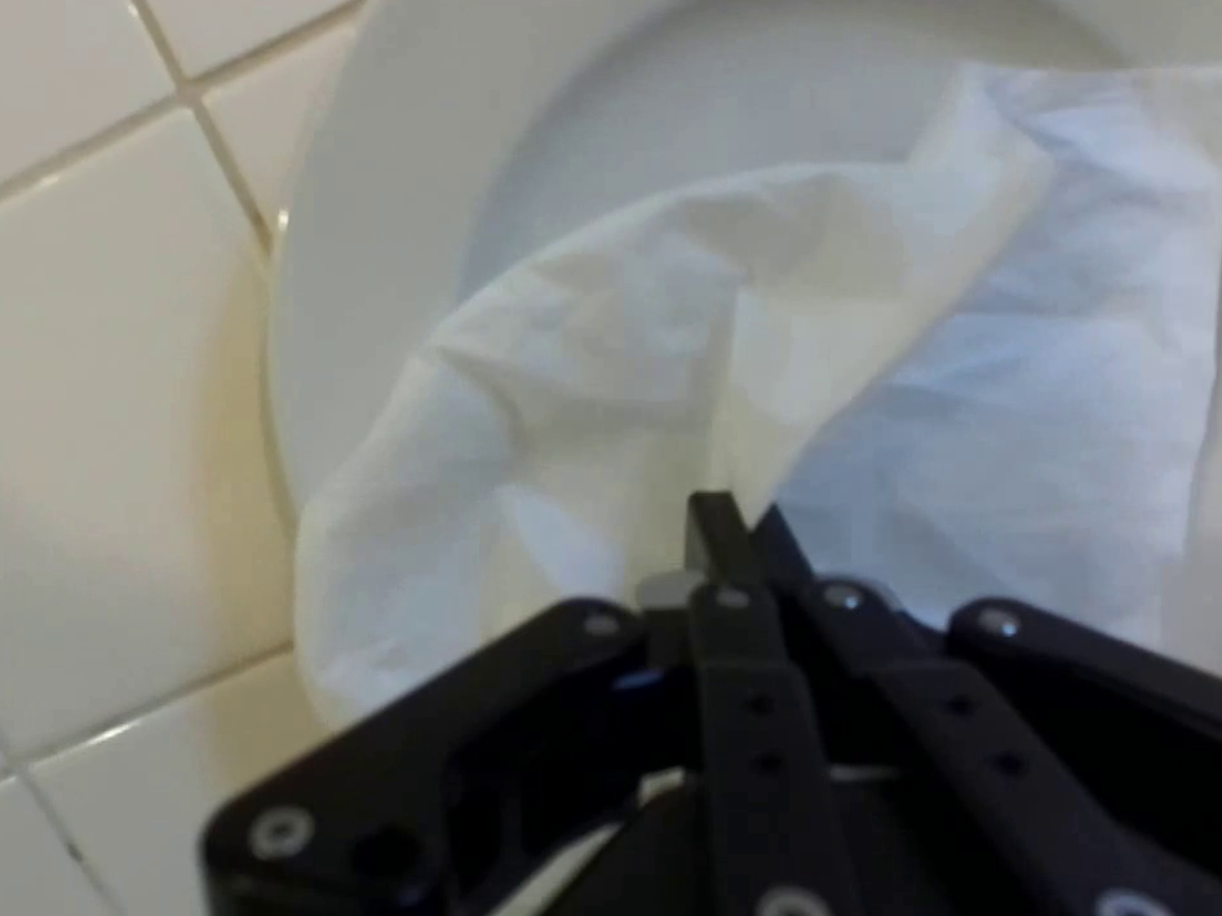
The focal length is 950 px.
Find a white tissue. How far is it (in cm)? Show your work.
Location: (640, 377)
Endpoints: (375, 423), (1213, 336)
Apparent span = sqrt((1213 - 375)^2 + (423 - 336)^2) = 843 px
Real span: about 15.8 cm
Depth = focal length * real span / apparent span = 950 * 15.8 / 843 = 17.8 cm
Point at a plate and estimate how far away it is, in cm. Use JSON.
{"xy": [536, 100], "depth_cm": 17.4}
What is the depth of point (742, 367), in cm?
16.7
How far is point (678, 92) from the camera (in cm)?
18.0
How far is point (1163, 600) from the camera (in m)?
0.190
